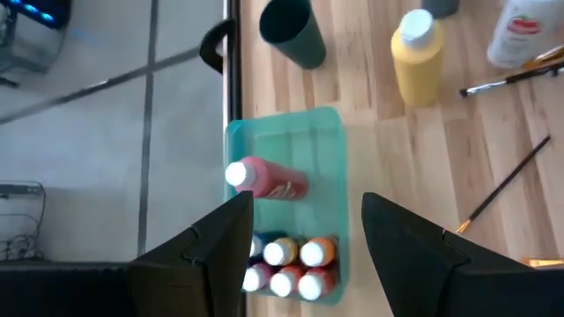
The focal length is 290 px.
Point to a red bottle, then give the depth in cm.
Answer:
[264,179], 33.0 cm

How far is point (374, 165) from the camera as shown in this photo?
41.1cm

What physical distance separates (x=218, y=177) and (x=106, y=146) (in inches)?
42.95

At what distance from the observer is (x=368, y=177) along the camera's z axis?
41.2 cm

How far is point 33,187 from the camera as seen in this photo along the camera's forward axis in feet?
7.681

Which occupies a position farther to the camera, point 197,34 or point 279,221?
point 197,34

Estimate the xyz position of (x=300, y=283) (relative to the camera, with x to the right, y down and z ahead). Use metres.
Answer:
(0.020, 0.141, 0.327)

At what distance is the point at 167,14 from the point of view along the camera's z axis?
6.663ft

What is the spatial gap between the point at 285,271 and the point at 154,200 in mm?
1638

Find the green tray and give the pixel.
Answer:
(327, 130)

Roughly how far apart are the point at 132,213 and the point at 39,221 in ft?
3.710

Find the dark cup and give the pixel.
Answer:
(291, 31)

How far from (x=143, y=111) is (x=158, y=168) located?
0.461 metres

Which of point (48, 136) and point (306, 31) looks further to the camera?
point (48, 136)

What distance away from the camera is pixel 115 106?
2.125m

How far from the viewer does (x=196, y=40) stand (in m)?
1.849

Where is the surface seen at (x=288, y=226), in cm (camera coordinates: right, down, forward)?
(0.8, 10.4, 45.2)

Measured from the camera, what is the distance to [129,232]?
182.0 centimetres

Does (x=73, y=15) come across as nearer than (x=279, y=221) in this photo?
No

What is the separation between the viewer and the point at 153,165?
1.824 metres
